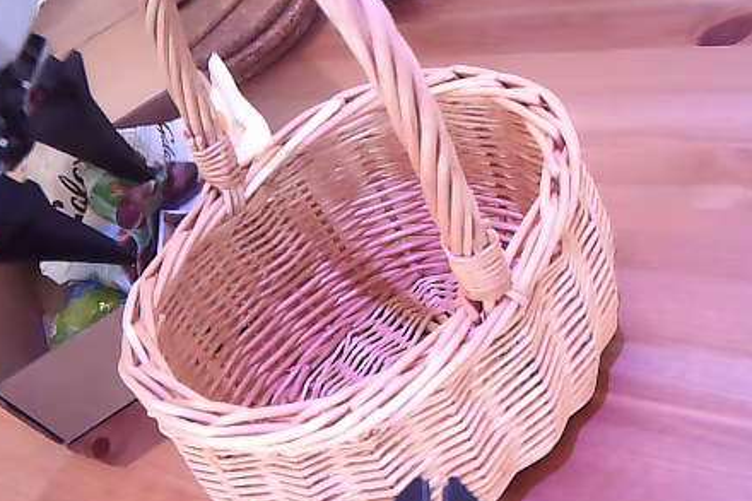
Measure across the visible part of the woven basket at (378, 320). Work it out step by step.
Actual size ~ 20.0 cm
Edges: (171, 237), (612, 249)
Size in the image = sqrt((612 - 171)**2 + (249 - 237)**2) = 441 px
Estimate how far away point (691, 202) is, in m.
0.421
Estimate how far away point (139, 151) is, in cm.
49.5
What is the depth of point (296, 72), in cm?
65.4
